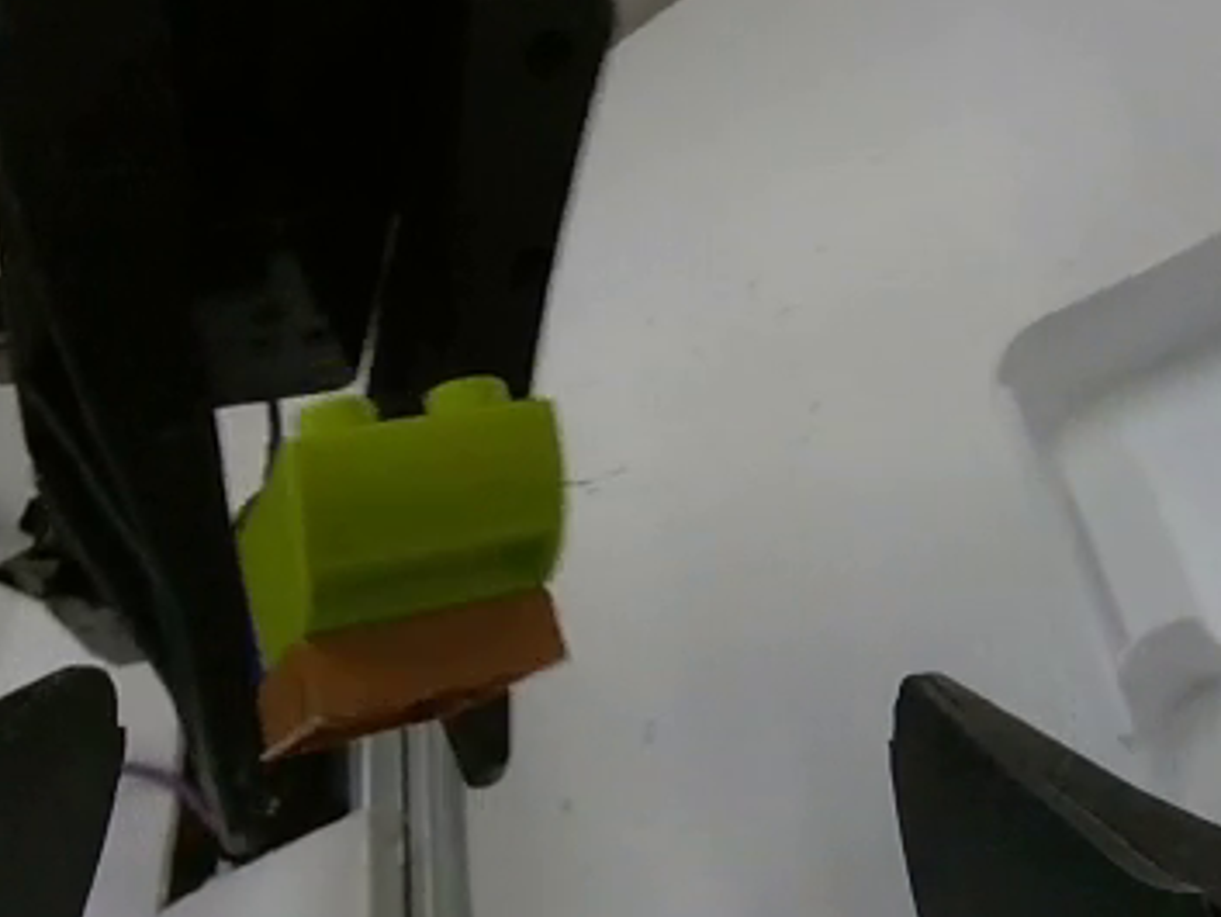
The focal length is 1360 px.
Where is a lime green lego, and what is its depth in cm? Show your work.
Pixel: (402, 517)
Endpoints: (369, 402), (430, 611)
Span in the image = √((430 − 369)² + (611 − 402)²) = 218 px
Actual span ≈ 2.5 cm
Depth = focal length × actual span / span in the image = 1360 × 2.5 / 218 = 15.6 cm
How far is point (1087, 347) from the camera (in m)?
0.404
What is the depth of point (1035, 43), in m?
0.513
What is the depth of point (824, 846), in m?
0.407
